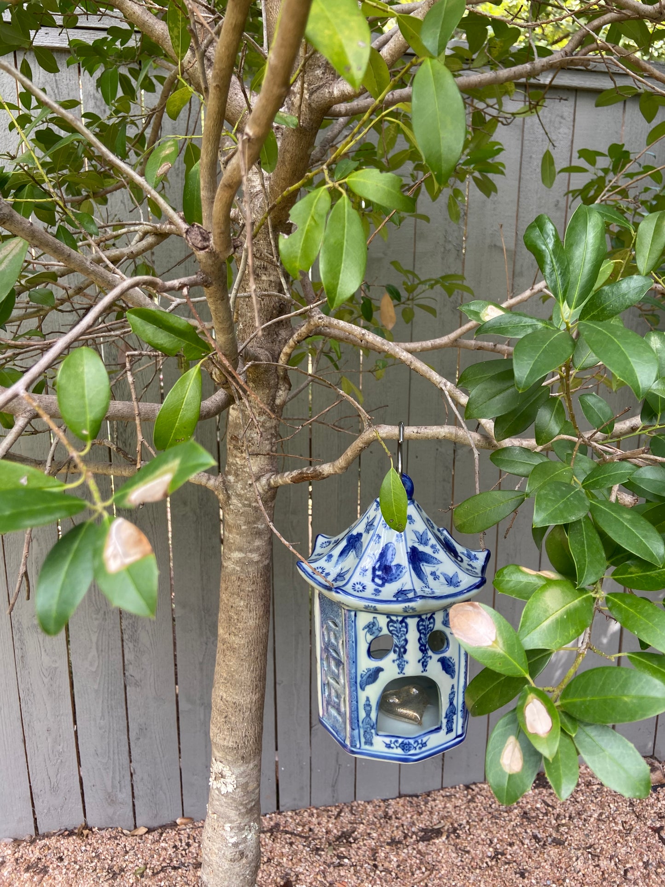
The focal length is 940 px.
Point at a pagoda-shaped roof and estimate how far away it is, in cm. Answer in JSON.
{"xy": [395, 563], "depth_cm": 86.7}
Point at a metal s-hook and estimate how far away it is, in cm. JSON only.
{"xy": [400, 448], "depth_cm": 87.2}
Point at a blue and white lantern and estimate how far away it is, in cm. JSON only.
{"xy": [391, 634], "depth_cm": 90.6}
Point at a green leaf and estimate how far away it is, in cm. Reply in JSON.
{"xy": [438, 118], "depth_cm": 59.8}
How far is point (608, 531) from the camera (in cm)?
67.3
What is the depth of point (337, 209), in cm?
62.2
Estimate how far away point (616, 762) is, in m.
0.615
